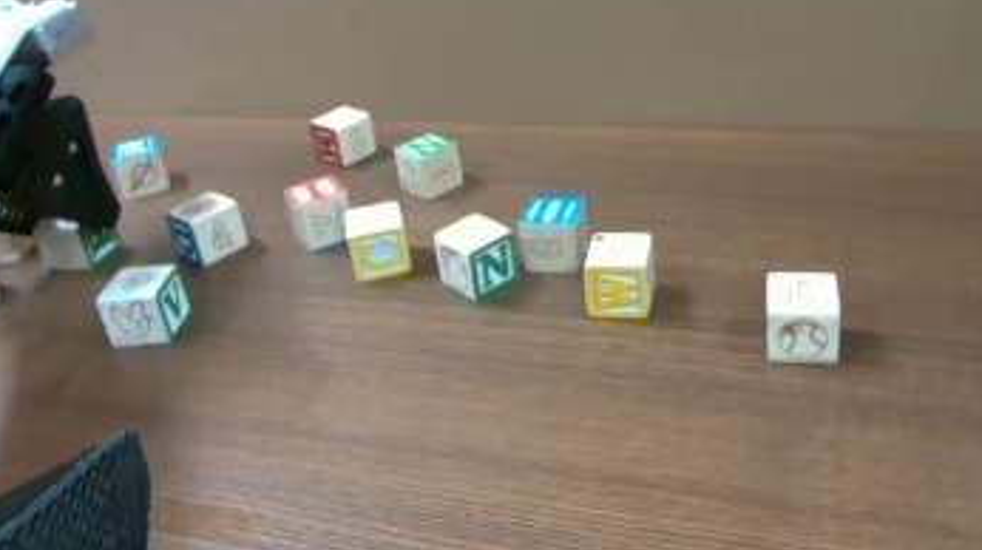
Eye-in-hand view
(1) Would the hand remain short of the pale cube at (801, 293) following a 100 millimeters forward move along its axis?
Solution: Yes.
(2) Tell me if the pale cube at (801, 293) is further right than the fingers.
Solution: Yes.
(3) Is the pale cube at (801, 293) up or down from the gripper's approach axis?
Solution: Down.
